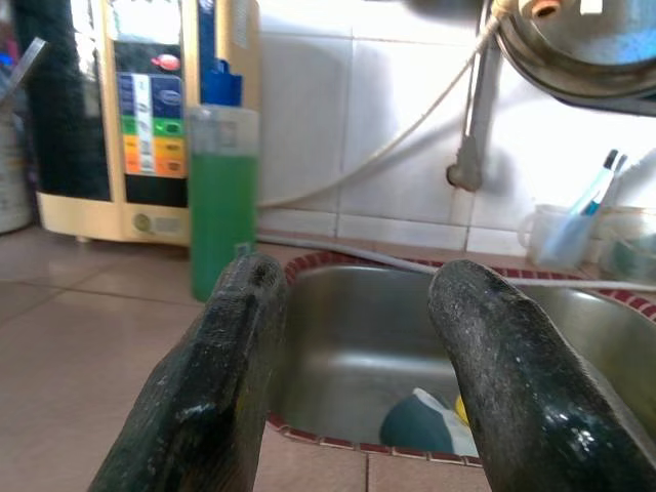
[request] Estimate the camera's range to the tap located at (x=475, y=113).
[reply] Approximately 53.2 cm
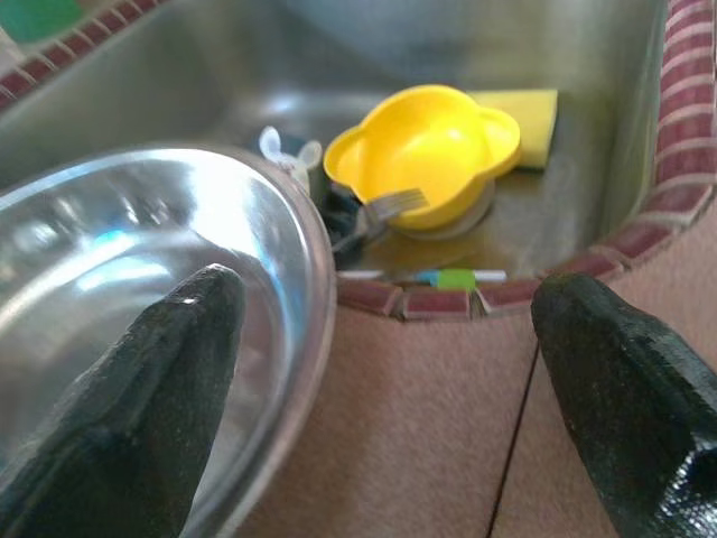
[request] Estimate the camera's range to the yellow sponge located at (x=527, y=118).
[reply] Approximately 38.0 cm
